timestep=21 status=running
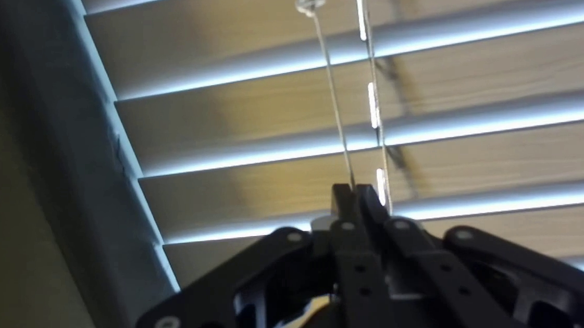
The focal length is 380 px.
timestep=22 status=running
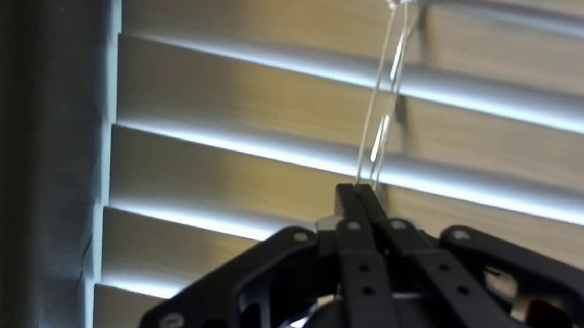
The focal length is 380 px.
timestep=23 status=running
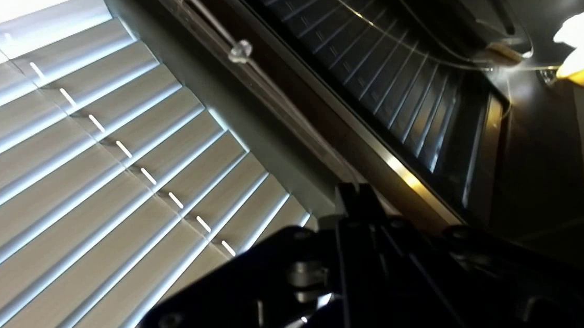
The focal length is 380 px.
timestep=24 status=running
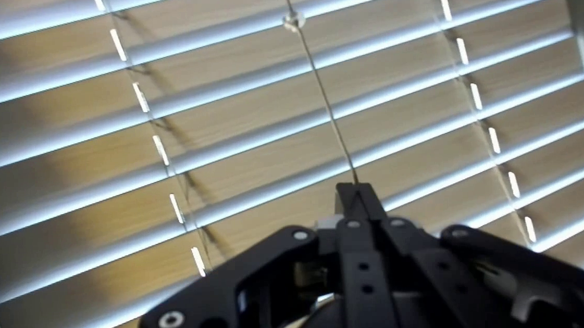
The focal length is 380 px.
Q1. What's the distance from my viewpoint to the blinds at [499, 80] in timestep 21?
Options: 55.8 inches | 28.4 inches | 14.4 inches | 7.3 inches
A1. 7.3 inches

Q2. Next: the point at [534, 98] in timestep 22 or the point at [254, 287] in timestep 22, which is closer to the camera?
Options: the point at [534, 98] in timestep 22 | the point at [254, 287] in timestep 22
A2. the point at [254, 287] in timestep 22

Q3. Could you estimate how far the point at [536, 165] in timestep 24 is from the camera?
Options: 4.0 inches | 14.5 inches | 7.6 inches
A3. 14.5 inches

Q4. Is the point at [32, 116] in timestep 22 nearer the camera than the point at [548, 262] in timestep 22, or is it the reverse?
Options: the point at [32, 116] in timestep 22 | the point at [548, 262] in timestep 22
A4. the point at [548, 262] in timestep 22

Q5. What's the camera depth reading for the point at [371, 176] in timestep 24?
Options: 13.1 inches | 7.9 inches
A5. 13.1 inches

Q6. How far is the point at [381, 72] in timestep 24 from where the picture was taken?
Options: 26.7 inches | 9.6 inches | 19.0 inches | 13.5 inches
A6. 13.5 inches

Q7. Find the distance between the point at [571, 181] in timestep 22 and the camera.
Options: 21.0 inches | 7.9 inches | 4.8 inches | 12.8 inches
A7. 7.9 inches

